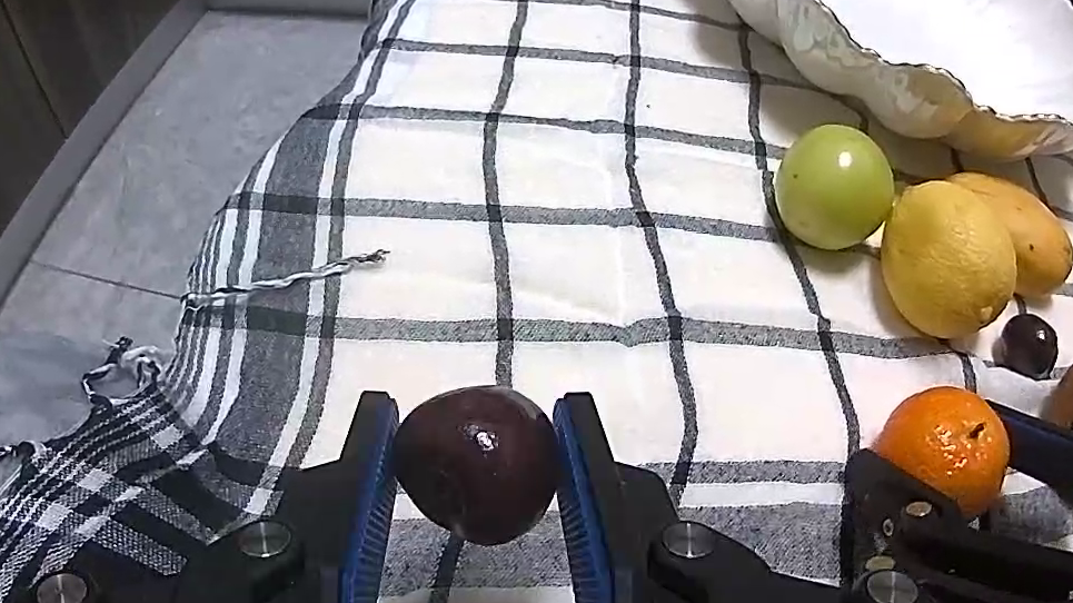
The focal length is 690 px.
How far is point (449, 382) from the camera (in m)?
0.215
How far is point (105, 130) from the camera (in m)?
0.953
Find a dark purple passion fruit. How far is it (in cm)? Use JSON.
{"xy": [478, 468], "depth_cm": 10.1}
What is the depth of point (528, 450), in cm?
10.4
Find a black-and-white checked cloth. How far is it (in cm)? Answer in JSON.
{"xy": [550, 174], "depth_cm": 27.4}
